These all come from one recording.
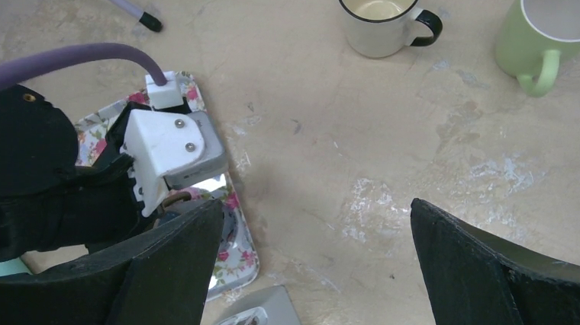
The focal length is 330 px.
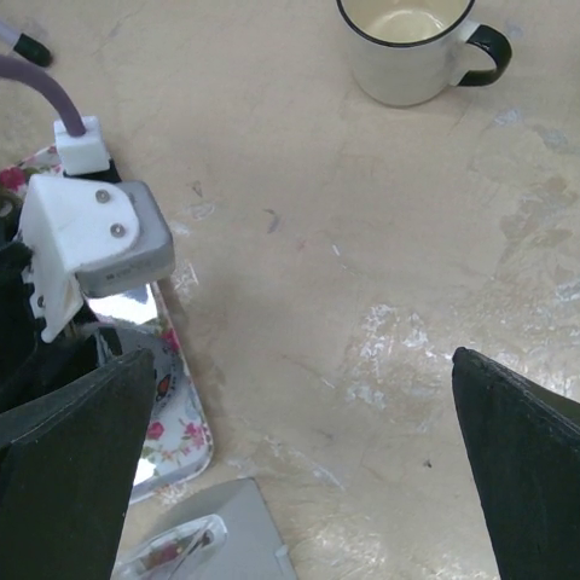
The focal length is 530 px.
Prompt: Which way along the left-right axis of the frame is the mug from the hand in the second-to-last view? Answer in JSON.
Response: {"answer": "right"}

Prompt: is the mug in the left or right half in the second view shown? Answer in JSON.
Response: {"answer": "right"}

